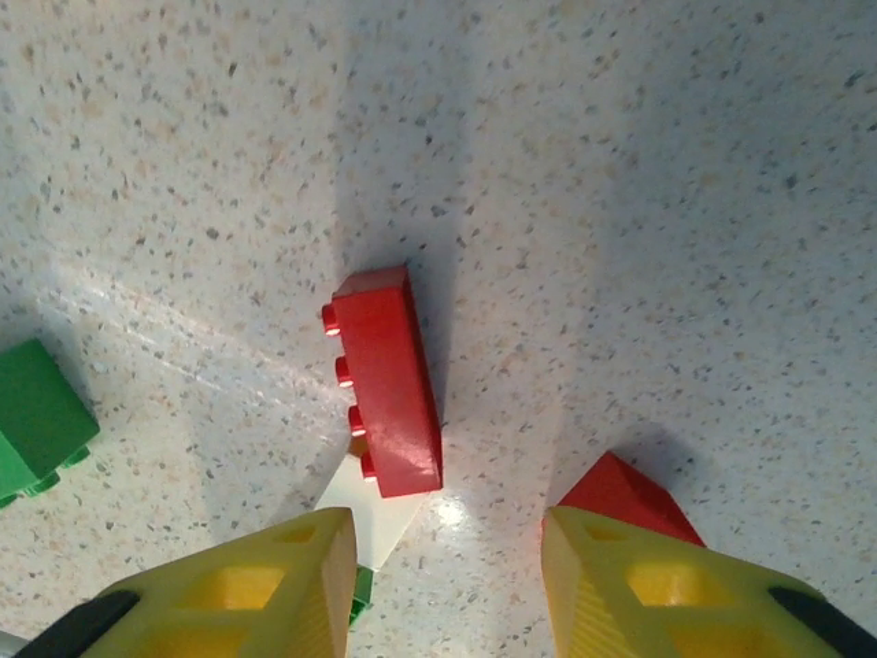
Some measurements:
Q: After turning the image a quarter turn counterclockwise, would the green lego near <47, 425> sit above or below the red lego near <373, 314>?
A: Below
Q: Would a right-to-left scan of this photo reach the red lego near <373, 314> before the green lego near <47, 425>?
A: Yes
